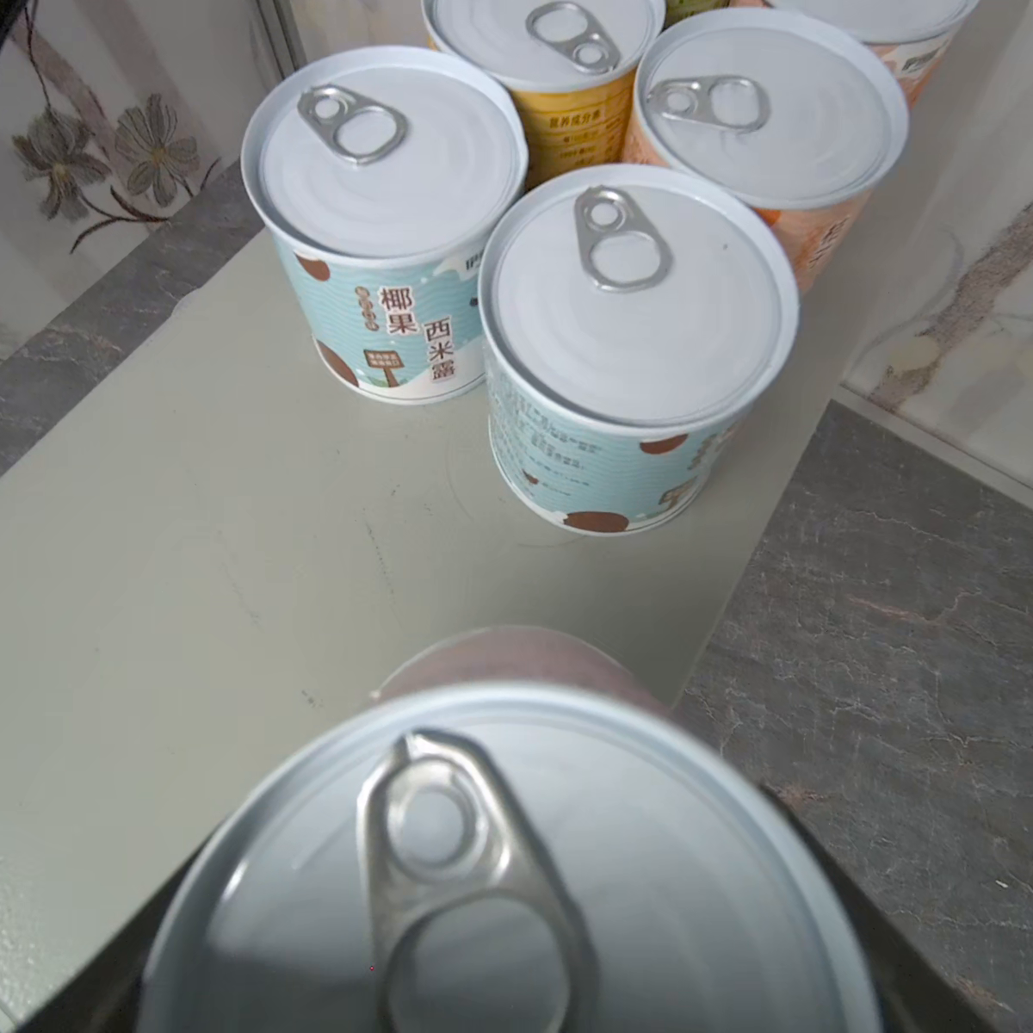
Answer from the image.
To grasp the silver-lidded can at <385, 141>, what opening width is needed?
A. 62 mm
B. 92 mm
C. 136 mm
A.
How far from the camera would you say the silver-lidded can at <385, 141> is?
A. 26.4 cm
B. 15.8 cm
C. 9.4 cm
B.
